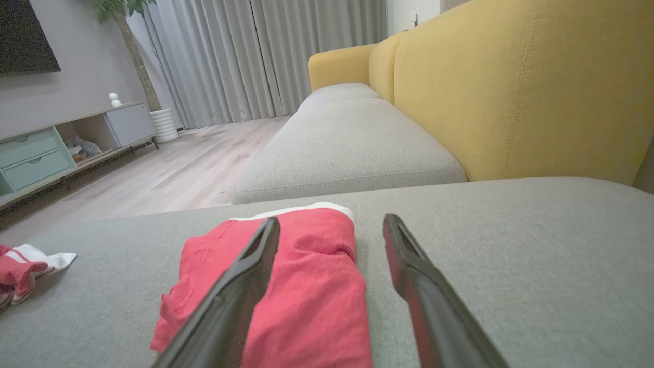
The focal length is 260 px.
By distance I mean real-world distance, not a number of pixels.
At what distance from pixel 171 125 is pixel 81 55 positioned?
38.56 inches

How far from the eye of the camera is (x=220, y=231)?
0.26 metres

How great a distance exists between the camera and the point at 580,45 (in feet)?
1.31

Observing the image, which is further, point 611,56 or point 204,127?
point 204,127

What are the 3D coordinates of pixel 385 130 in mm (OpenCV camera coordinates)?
(176, -159, 785)

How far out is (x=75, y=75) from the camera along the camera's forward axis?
7.653 ft

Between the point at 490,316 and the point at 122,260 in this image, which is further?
the point at 122,260

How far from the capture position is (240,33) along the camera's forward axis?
10.897ft

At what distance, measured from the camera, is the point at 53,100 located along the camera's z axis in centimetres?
211.5

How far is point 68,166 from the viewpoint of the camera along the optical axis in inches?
73.57

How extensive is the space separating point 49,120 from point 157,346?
294.1 cm

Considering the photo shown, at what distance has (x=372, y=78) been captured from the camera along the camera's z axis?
2.29 meters

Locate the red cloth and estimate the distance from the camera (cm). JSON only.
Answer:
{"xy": [332, 218], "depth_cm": 24.9}

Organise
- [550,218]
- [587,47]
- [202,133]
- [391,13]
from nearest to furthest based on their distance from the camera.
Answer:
1. [550,218]
2. [587,47]
3. [391,13]
4. [202,133]

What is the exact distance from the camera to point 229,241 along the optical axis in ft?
0.79

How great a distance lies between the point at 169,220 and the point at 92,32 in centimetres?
335.0

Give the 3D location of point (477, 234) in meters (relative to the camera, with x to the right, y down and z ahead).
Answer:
(0.160, 0.054, 0.268)

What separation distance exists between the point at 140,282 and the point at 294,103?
3596 mm

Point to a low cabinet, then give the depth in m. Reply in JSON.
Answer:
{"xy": [47, 151], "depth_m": 1.736}
